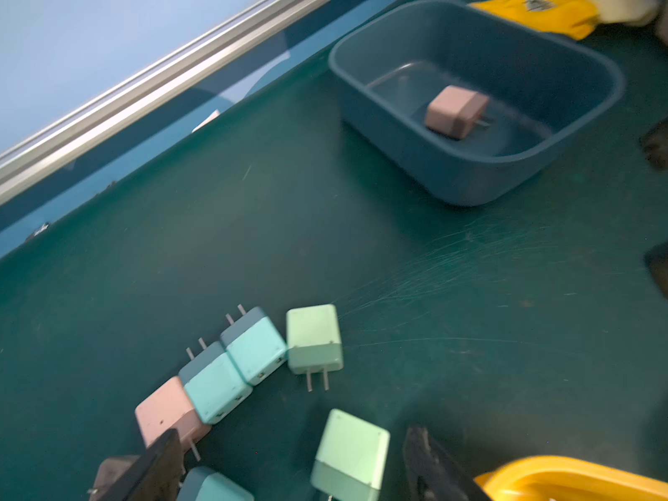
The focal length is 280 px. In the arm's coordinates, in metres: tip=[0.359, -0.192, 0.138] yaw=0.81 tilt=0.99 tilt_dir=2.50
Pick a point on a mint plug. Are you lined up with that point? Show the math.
Mint plug: pixel (352, 450)
Where the gripper would land, going straight down: (321, 430)
Gap right in the image ≈ 0.019 m
Gap up in the image ≈ -0.011 m
Image right, in the arm's axes = (cos(yaw), sin(yaw)) = (cos(0.81), sin(0.81)) = (0.689, 0.724)
Image up, in the arm's axes = (-sin(yaw), cos(yaw)) = (-0.724, 0.689)
Move = gap right × image right + gap up × image up = 0.019 × (0.689, 0.724) + (-0.011) × (-0.724, 0.689) = (0.021, 0.006) m
Goal = tip + move = (0.359, -0.192) + (0.021, 0.006) = (0.380, -0.186) m
Distance to move = √(0.021² + 0.006²) = 0.022 m
Lined up (within 0.02 m)? 0.022 ≥ 0.02, so no
